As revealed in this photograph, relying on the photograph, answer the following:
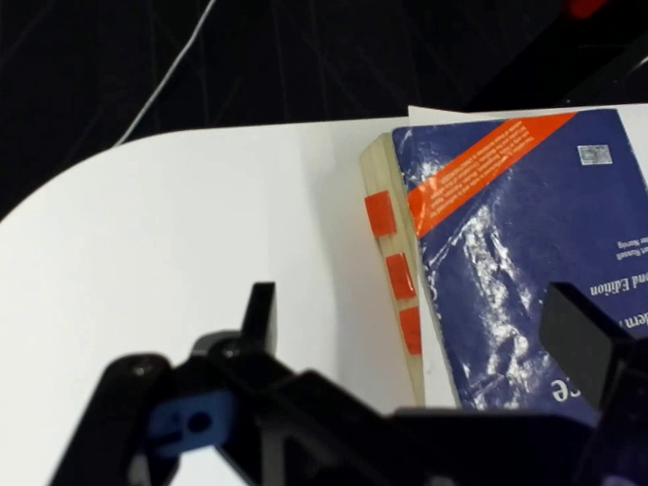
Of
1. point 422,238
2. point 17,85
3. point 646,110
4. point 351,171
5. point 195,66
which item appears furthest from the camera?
point 195,66

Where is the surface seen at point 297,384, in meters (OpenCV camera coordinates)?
(-0.005, 0.027, 0.095)

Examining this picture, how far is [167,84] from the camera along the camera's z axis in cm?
109.5

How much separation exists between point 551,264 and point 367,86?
1030mm

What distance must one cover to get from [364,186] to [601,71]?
0.263 metres

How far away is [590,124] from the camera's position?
33.1cm

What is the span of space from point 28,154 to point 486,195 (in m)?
0.972

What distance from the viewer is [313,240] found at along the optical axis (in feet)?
1.019

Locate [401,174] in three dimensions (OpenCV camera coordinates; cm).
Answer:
(4.4, -3.9, 28.3)

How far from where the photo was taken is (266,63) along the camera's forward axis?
1.180 metres

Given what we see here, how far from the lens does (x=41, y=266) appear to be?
26.5 centimetres

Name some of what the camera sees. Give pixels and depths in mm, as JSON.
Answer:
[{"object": "book", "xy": [554, 202], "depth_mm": 308}]

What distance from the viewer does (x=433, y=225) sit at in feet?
0.924

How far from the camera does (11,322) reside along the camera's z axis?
25.5cm

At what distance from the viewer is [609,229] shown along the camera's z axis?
1.030 feet

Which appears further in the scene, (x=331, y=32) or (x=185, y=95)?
(x=331, y=32)

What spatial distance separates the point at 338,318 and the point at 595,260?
16.0 cm

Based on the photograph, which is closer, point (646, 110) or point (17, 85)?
point (646, 110)
